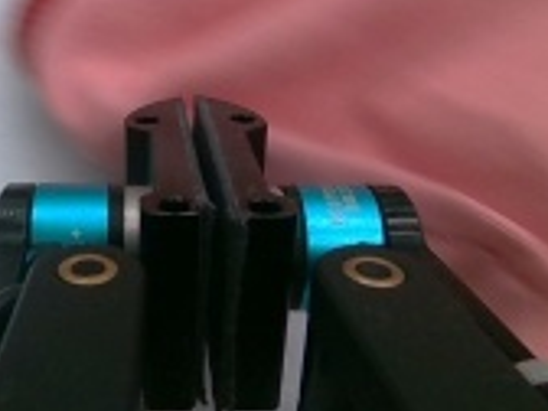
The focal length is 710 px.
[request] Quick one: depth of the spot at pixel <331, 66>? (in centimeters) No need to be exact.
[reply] 12 centimeters.
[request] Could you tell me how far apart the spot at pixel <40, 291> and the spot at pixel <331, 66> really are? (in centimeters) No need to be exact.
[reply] Best guess: 7 centimeters.
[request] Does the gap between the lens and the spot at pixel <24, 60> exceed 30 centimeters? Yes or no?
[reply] No
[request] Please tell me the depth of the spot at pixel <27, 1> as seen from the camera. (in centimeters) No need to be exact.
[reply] Somewhere near 13 centimeters.
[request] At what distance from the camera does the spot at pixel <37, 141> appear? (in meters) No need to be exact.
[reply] Depth: 0.11 meters.
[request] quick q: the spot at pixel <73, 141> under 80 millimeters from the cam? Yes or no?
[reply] No
